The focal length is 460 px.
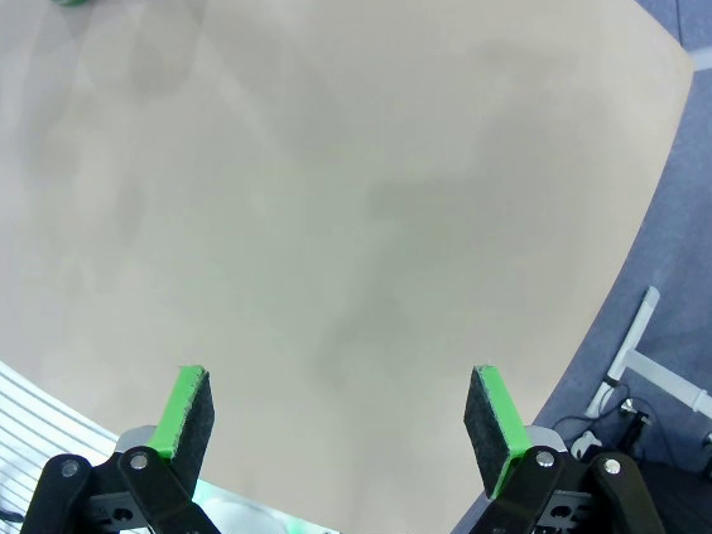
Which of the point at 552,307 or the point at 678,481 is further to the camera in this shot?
the point at 678,481

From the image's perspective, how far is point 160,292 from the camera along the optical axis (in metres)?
0.341

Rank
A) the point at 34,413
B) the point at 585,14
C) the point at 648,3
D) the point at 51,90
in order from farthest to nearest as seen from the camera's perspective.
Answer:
the point at 648,3 > the point at 34,413 > the point at 585,14 > the point at 51,90

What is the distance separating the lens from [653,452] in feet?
4.729

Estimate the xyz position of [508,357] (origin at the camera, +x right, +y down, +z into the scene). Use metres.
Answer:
(0.134, 0.080, 0.384)

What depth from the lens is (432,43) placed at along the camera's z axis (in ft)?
1.089

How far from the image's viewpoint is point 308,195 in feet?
1.122

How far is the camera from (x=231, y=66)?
12.54 inches

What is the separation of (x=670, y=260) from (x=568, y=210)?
1336 mm

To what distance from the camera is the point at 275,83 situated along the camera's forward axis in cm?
32.5

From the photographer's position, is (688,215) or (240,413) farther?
(688,215)

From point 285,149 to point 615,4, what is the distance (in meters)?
0.346

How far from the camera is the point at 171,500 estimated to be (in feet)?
0.248

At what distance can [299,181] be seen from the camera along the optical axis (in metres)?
0.339

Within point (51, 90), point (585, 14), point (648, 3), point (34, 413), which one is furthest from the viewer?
point (648, 3)

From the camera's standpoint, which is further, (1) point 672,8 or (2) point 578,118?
(1) point 672,8

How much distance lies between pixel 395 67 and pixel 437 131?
0.060 m

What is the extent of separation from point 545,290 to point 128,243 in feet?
1.155

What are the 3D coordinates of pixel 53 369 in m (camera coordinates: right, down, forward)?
(-0.272, 0.093, 0.343)

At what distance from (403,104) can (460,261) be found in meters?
0.133

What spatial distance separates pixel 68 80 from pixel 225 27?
13.9 cm

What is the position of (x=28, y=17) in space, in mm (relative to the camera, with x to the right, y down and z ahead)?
(-289, -222, 286)

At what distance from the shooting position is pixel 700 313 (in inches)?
54.83
